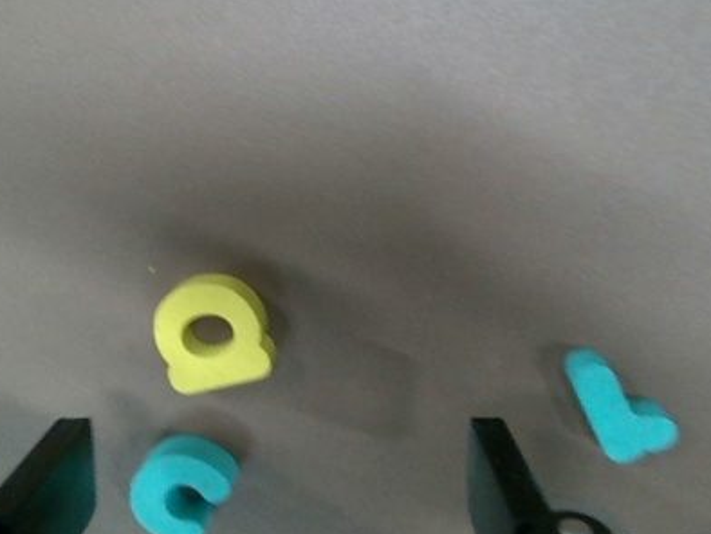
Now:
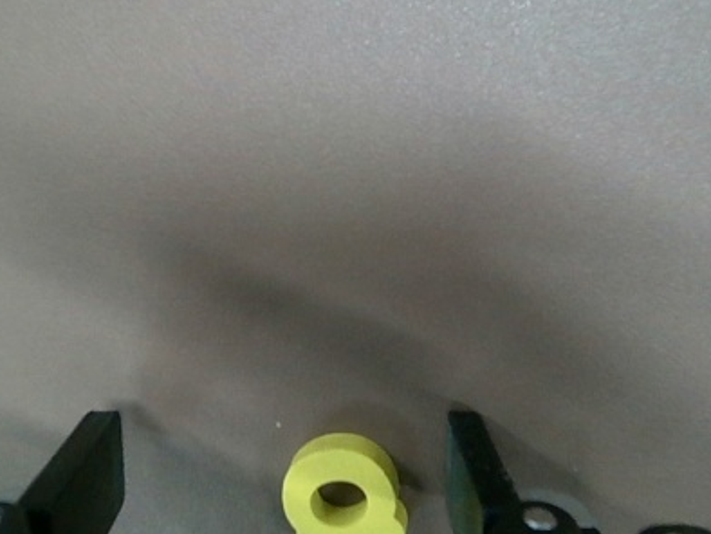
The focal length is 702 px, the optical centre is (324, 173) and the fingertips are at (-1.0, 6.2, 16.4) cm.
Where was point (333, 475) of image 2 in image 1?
[201, 309]
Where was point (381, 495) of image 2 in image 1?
[246, 325]
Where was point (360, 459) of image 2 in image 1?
[225, 292]
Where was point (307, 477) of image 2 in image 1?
[177, 313]
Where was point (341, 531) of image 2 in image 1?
[212, 362]
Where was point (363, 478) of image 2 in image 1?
[229, 311]
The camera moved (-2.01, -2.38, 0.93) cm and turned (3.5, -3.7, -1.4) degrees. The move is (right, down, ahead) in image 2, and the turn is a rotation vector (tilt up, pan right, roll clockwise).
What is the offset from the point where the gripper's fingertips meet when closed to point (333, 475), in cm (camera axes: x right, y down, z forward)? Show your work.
Match in image 1: (201, 309)
Lens distortion: small
With the camera's turn undone = (201, 309) rotated by (-3.5, 3.7, 1.4) degrees = (242, 350)
Disparity in y = 350 - 475 = -125 px
Pixels from centre = 350 - 173 = 177 px
Depth = (focal length * move down - pixels from centre * move ahead) / disparity = (702 * (-2.38) - 177 * 0.93) / (-125) = (-1670.76 - 164.61) / (-125) = -1835.37 / (-125) = 14.7 cm
Right of the camera = (x - centre x) * depth / focal length = (333 - 324) * 14.7 / 702 = 0.2 cm
Down from the camera = (y - centre y) * depth / focal length = (475 - 173) * 14.7 / 702 = 6.3 cm
Offset = (right, down, depth) - fingertips = (0.2, 6.3, 14.7) - (-1.0, 6.2, 16.4) = (1.2, 0.1, -1.7) cm
If I closed now, would that point be between the fingertips? yes
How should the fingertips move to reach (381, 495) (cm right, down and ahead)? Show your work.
Match in image 1: (246, 325)
Lens distortion: small
With the camera's turn undone = (246, 325) rotated by (-3.5, 3.7, 1.4) degrees = (287, 368)
Disparity in y = 368 - 495 = -127 px
Pixels from centre = 368 - 173 = 195 px
Depth = (focal length * move down - pixels from centre * move ahead) / disparity = (702 * (-2.38) - 195 * 0.93) / (-127) = (-1670.76 - 181.35) / (-127) = -1852.11 / (-127) = 14.6 cm
Right of the camera = (x - centre x) * depth / focal length = (381 - 324) * 14.6 / 702 = 1.2 cm
Down from the camera = (y - centre y) * depth / focal length = (495 - 173) * 14.6 / 702 = 6.7 cm
Offset = (right, down, depth) - fingertips = (1.2, 6.7, 14.6) - (-1.0, 6.2, 16.4) = (2.2, 0.5, -1.8) cm
If I closed now, would that point be between the fingertips? maybe
